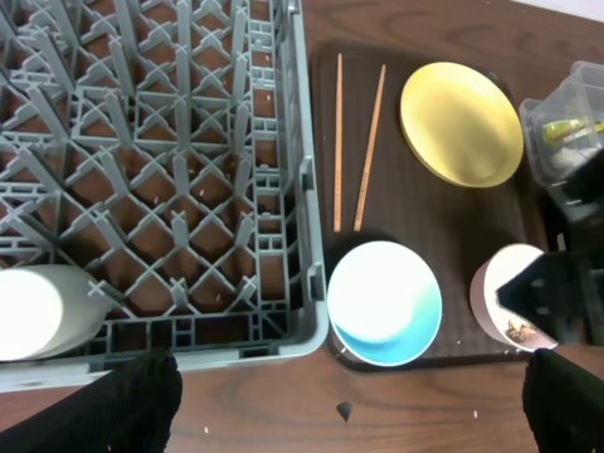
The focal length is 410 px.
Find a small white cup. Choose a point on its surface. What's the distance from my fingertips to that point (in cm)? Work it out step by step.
Where the fingertips would meet: pixel (342, 371), depth ~ 9.5 cm
Small white cup: pixel (23, 312), depth ~ 25.6 cm
Forward = object depth - fingertip depth = 25.6 - 9.5 = 16.1 cm
Right of the fingertips ~ -20.4 cm
Down from the fingertips ~ 2.0 cm
Total distance = sqrt(forward**2 + right**2 + down**2) = sqrt(16.1**2 + (-20.4)**2 + 2.0**2) = 26.1 cm
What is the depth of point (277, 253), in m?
0.412
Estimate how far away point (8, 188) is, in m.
0.351
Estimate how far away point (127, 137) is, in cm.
38.6
